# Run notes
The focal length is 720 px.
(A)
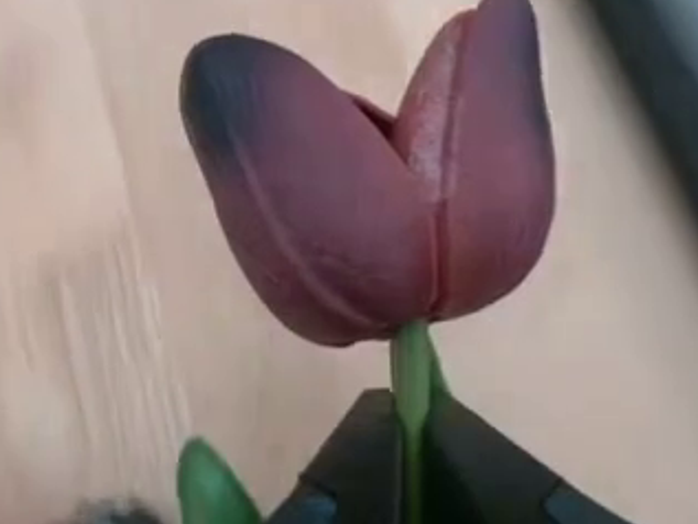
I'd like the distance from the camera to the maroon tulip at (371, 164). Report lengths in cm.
9.2 cm
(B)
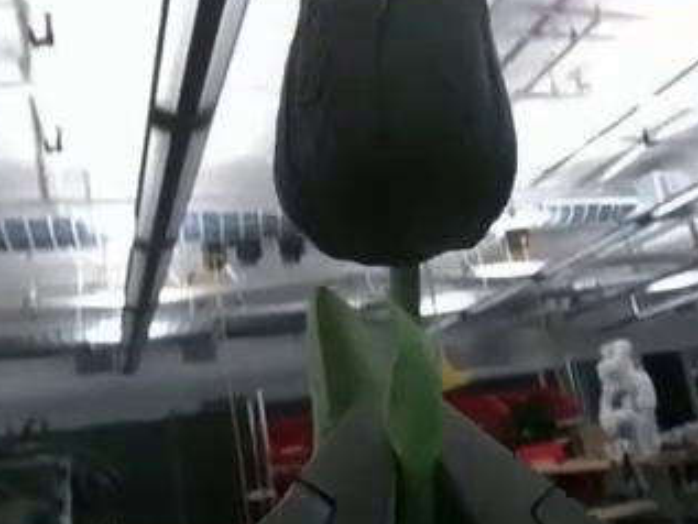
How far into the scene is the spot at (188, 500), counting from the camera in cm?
440.6 cm
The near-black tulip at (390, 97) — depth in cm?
9.0 cm
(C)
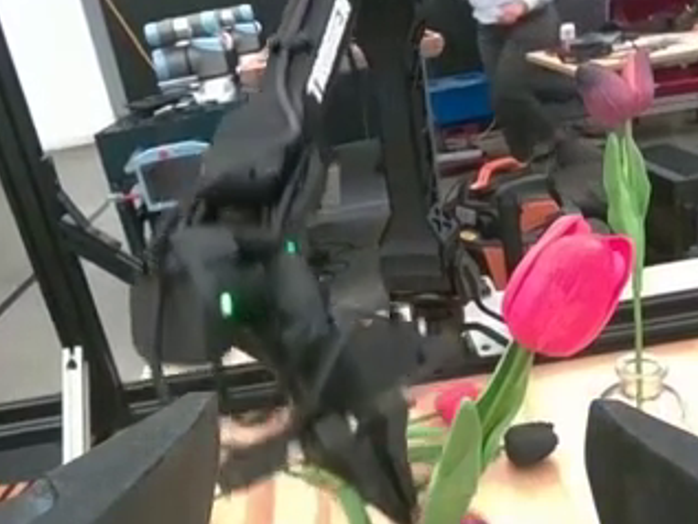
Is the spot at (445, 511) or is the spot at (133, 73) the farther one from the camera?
The spot at (133, 73)
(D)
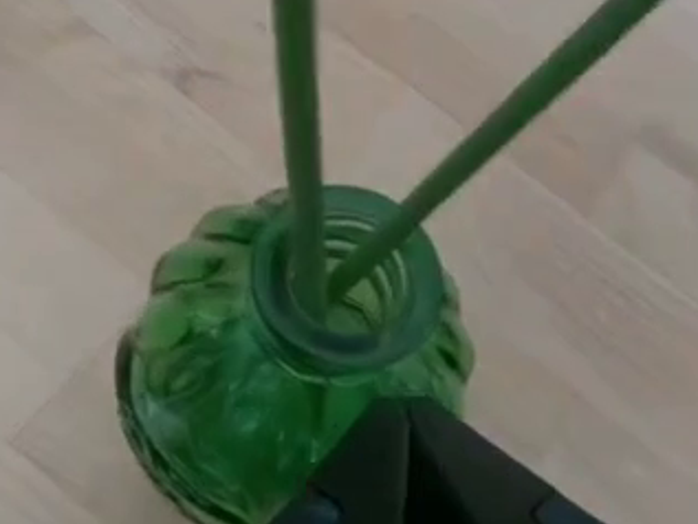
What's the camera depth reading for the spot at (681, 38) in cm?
24.7 cm
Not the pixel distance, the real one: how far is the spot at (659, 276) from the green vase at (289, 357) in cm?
13.6 cm
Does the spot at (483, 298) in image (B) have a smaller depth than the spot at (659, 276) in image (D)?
Nope
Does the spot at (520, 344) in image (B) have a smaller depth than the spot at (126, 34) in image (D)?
Nope
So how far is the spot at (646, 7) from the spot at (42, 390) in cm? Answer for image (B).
433.4 cm
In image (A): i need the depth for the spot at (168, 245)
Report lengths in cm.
21.0 cm
